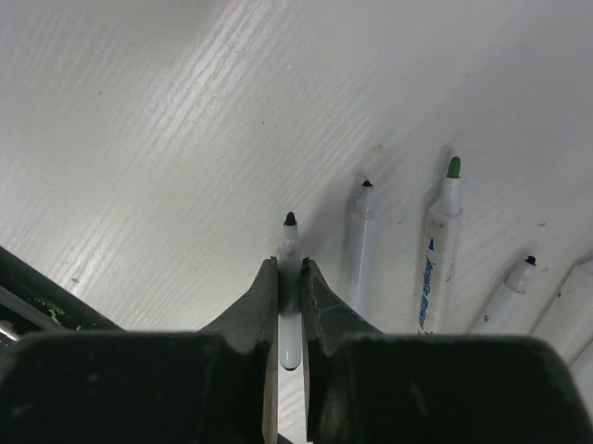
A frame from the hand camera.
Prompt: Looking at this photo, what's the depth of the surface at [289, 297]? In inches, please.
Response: 5.5 inches.

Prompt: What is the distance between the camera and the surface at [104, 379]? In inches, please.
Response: 1.3 inches.

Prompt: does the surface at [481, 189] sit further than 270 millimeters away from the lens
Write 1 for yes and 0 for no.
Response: 0

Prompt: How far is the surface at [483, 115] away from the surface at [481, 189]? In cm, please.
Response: 2.7 centimeters.

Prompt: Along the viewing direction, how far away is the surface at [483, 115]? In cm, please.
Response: 12.4 centimeters.

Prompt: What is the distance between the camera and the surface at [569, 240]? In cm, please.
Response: 13.8 centimeters.

